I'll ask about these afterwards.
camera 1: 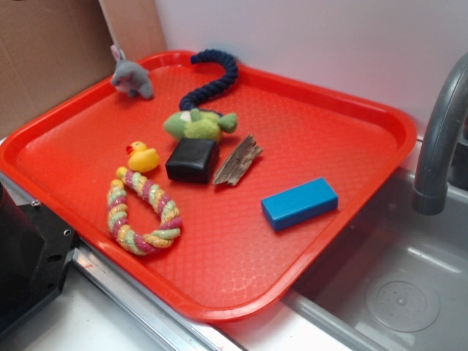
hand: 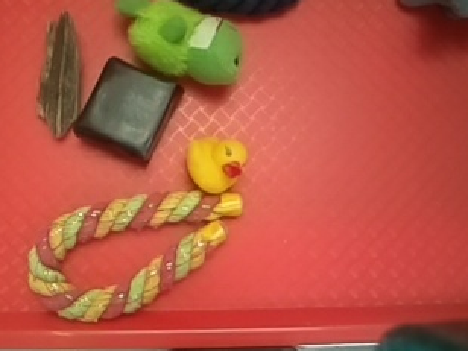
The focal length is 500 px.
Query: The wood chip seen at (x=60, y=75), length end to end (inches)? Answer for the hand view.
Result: 2.7
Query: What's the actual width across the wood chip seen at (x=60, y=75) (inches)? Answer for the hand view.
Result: 0.9
